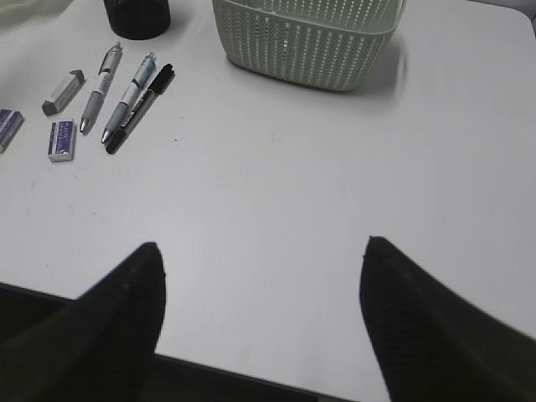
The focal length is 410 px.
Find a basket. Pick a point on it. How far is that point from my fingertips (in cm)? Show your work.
Where the fingertips would meet: at (265, 272), depth ~ 12.1 cm
Basket: at (310, 37), depth ~ 42.2 cm
Forward = object depth - fingertip depth = 42.2 - 12.1 = 30.1 cm
Right of the fingertips ~ 4.3 cm
Down from the fingertips ~ -17.7 cm
Distance = sqrt(forward**2 + right**2 + down**2) = sqrt(30.1**2 + 4.3**2 + (-17.7)**2) = 35.2 cm
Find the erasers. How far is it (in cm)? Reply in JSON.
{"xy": [63, 138], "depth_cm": 41.1}
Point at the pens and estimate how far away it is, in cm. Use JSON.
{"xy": [129, 96], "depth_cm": 45.1}
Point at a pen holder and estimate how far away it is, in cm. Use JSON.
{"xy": [136, 12], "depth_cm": 49.5}
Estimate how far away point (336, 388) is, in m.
0.31
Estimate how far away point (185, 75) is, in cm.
49.0
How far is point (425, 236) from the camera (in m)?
0.38
